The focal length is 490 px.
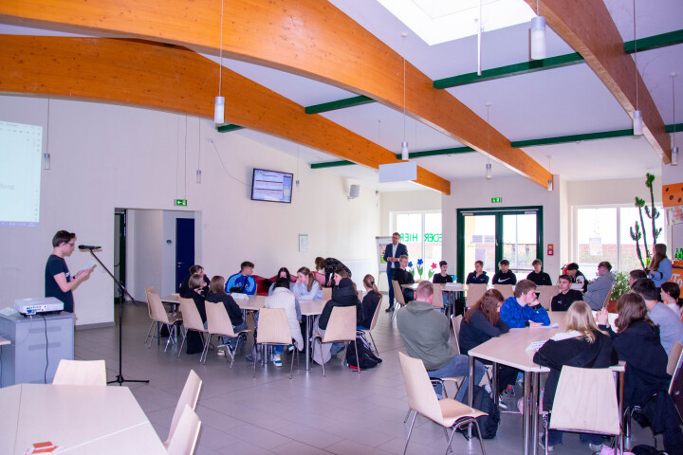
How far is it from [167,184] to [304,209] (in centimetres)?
365

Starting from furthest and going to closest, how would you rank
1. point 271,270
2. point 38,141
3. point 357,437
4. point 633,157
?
point 271,270 > point 633,157 > point 38,141 > point 357,437

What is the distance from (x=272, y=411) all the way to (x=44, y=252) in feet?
18.1

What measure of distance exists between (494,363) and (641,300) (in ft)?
3.73

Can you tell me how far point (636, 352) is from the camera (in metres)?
3.38

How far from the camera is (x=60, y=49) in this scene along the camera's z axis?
561cm

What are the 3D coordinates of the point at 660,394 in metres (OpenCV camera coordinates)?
(2.13, 1.12, 3.30)

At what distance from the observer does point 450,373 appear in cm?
399

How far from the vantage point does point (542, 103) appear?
23.3ft

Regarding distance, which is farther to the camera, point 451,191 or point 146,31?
point 451,191

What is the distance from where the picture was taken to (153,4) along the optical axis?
159 inches

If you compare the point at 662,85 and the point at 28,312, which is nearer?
the point at 28,312

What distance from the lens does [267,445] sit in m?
3.66

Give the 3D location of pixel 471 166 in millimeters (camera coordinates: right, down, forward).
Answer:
(2962, -1390, 11227)

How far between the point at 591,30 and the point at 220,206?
7639 millimetres

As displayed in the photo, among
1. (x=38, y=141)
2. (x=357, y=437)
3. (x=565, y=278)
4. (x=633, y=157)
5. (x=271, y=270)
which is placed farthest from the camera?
(x=271, y=270)

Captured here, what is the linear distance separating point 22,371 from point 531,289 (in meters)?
4.45

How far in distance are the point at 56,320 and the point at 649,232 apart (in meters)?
11.4

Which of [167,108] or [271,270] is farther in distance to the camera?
[271,270]

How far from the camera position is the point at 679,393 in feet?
11.6

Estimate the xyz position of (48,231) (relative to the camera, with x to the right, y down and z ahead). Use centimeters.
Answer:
(-470, 7, 793)

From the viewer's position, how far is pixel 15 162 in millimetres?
4934

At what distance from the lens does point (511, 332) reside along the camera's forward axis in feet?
14.8
